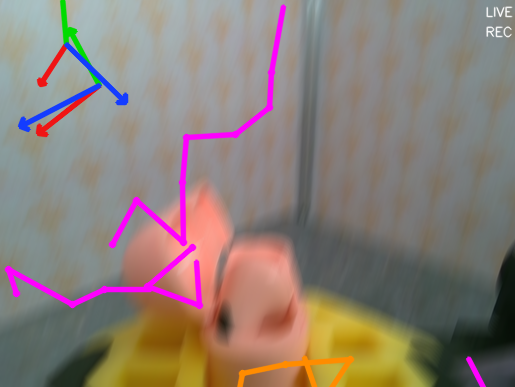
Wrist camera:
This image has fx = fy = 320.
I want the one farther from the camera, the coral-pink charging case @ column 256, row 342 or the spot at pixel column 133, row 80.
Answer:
the spot at pixel column 133, row 80
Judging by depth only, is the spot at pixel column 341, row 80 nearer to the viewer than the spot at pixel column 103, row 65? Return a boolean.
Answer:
false
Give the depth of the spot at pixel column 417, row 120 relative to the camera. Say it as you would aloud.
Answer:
sixty-eight centimetres
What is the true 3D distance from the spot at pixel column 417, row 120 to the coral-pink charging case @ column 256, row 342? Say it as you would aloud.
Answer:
seventy-three centimetres
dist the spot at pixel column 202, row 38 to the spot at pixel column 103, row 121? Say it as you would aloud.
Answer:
twenty-five centimetres
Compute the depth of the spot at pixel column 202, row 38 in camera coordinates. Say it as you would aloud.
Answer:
sixty-one centimetres
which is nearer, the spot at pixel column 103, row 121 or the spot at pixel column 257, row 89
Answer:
the spot at pixel column 103, row 121
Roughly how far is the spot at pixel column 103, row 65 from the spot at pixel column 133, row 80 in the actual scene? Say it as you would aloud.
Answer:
five centimetres
